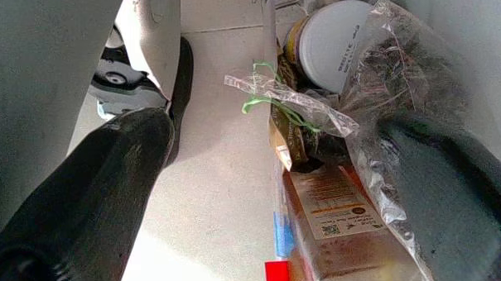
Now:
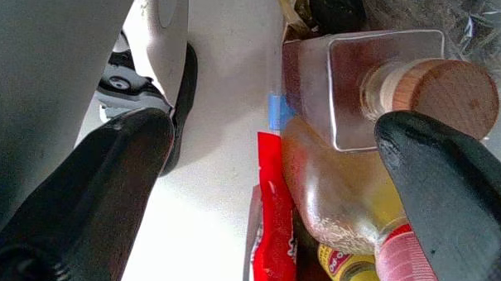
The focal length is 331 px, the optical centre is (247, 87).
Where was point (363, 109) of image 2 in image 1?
out of view
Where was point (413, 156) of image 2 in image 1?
on the gripper
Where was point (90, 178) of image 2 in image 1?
on the gripper
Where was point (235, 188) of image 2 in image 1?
[211, 242]
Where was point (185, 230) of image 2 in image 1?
[162, 278]
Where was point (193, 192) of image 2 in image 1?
[171, 242]
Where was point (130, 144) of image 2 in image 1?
on the gripper
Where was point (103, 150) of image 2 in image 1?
on the gripper
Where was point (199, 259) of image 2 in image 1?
out of view
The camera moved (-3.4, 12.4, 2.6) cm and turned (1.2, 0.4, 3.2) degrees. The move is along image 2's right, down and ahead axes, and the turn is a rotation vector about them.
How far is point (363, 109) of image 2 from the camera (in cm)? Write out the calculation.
In image 1: out of view, so can't triangulate
Estimated depth ≈ 13.7 cm
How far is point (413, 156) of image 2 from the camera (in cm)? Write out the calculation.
In image 1: it moves with the camera, so can't triangulate
Estimated depth ≈ 8.2 cm
